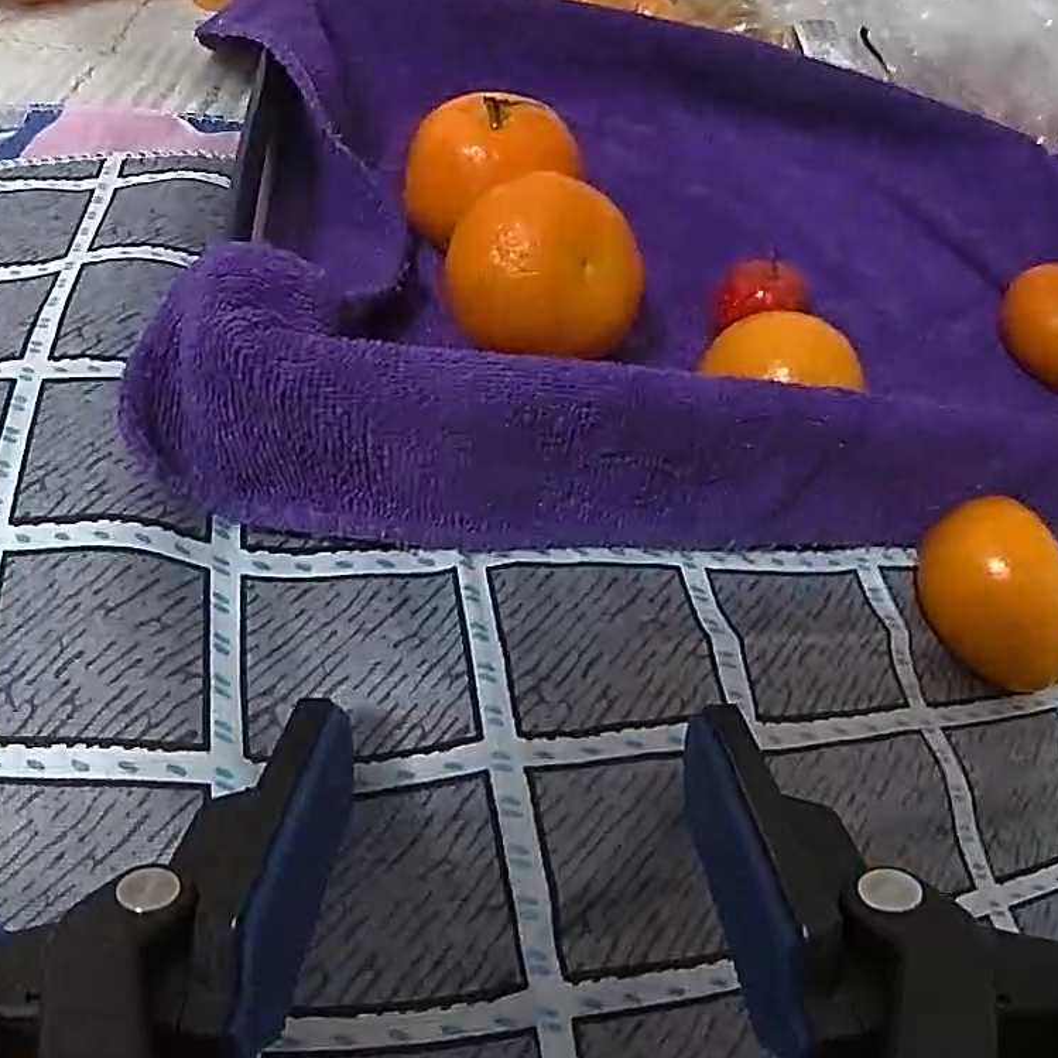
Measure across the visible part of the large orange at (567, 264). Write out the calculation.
Actual size: about 3.9 cm
Opposite edges: (447, 255), (641, 270)
Apparent size = sqrt((641 - 447)^2 + (270 - 255)^2) = 195 px
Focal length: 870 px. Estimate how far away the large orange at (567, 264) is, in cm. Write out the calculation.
Distance = focal length * actual size / apparent size = 870 * 3.9 / 195 = 17.4 cm
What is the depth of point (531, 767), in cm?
12.6
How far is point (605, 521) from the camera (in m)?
0.15
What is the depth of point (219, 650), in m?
0.13
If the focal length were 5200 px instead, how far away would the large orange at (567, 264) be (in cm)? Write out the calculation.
Distance = focal length * actual size / apparent size = 5200 * 3.9 / 195 = 104.0 cm
